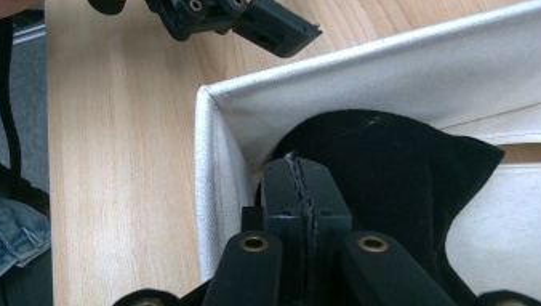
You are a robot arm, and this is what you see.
**Question:** Depth of point x=87, y=287 from the viewer, in inches?
**Answer:** 7.7 inches

**Question:** Depth of point x=333, y=95 from the viewer, in inches?
**Answer:** 5.2 inches

**Question:** Depth of point x=168, y=277 from the viewer, in inches?
**Answer:** 7.6 inches

**Question:** Depth of point x=384, y=125 from the viewer, in inches?
**Answer:** 5.5 inches

